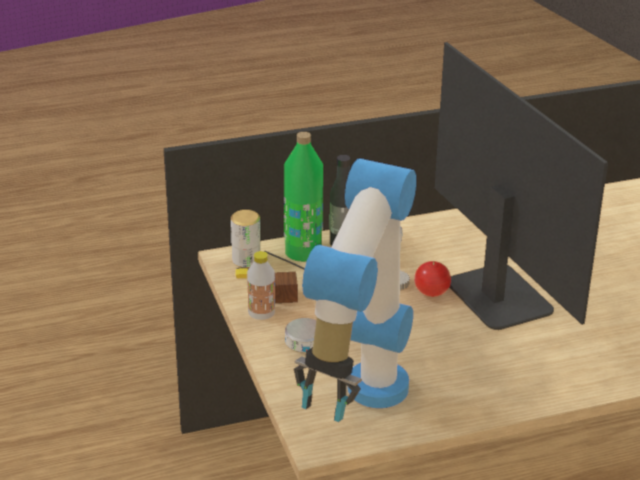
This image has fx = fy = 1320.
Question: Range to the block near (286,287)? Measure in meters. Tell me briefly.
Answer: The depth of the block near (286,287) is 2.92 m.

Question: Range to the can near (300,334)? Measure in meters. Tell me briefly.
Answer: The depth of the can near (300,334) is 2.78 m.

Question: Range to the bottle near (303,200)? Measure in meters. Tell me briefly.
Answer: The depth of the bottle near (303,200) is 2.99 m.

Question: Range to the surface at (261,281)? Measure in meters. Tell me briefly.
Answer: The depth of the surface at (261,281) is 2.83 m.

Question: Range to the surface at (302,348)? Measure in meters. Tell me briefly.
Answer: The depth of the surface at (302,348) is 2.78 m.

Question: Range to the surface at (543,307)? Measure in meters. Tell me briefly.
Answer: The depth of the surface at (543,307) is 2.92 m.

